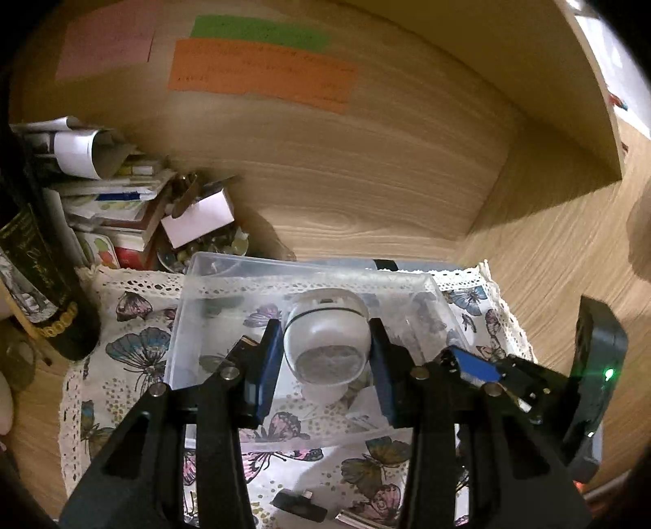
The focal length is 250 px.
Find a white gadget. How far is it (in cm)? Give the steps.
Pixel: (328, 338)
Endpoints: (284, 348), (369, 345)
Span in pixels = sqrt((369 - 284)^2 + (348 - 345)^2) = 85 px
Physical span ≈ 3.6 cm
Distance from the camera = focal length * physical span / span in pixels = 250 * 3.6 / 85 = 10.6 cm
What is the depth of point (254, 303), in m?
0.27
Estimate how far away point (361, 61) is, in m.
0.21
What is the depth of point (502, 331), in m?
0.34
